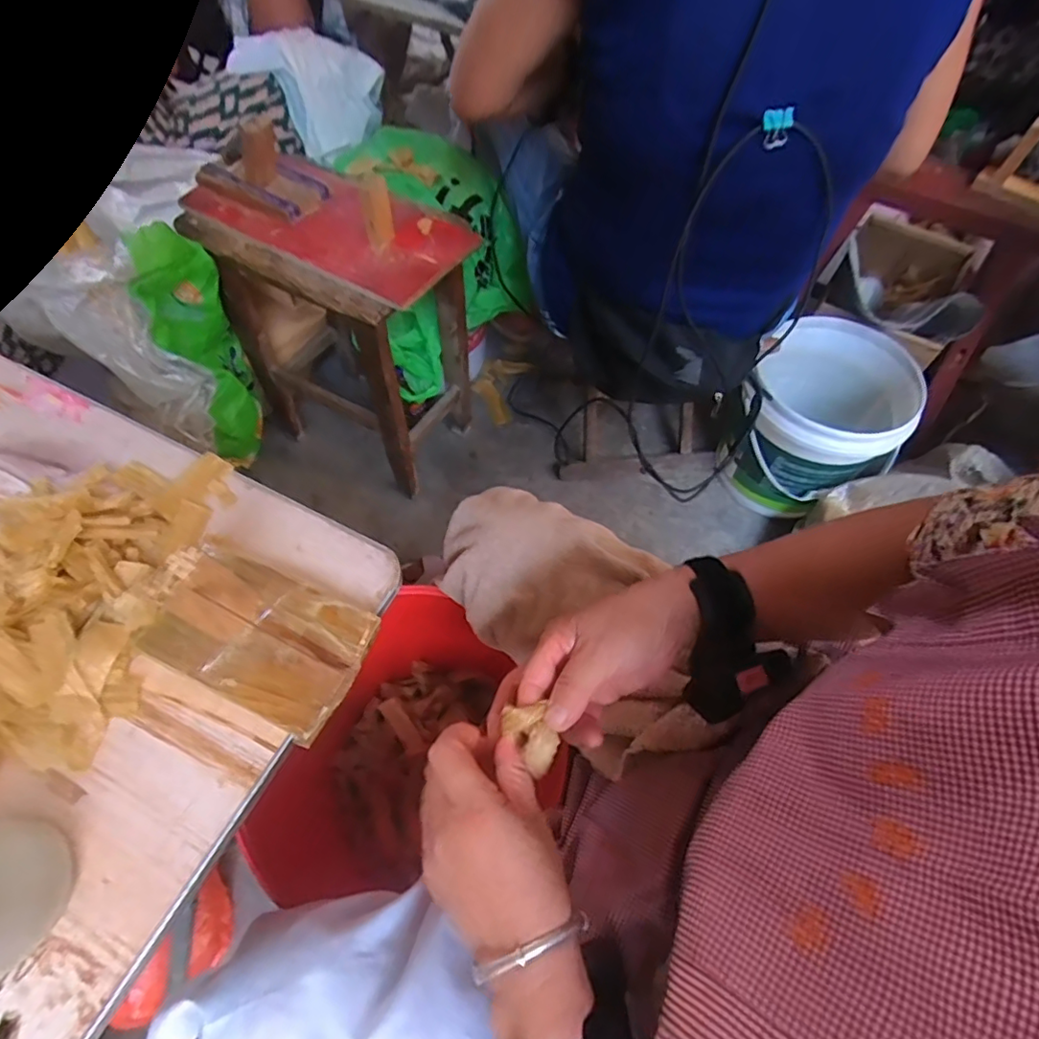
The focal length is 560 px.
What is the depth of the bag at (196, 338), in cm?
78.8
